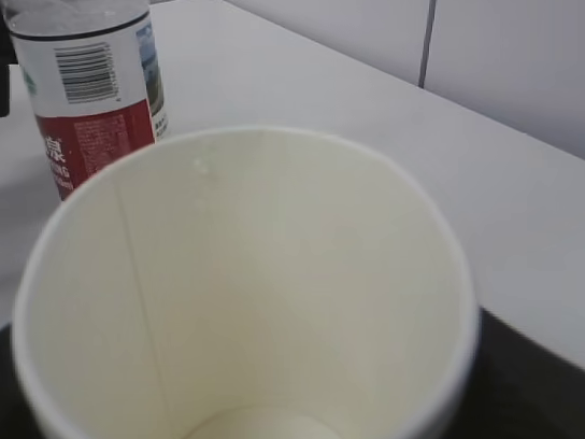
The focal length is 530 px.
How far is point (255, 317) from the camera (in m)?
0.14
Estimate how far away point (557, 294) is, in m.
0.24
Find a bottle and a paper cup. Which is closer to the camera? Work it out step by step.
Bottle: at (73, 1), depth ≈ 22.1 cm
Paper cup: at (245, 286), depth ≈ 13.3 cm
Compare the depths: 13.3 < 22.1
Closer: paper cup
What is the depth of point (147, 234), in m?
0.12
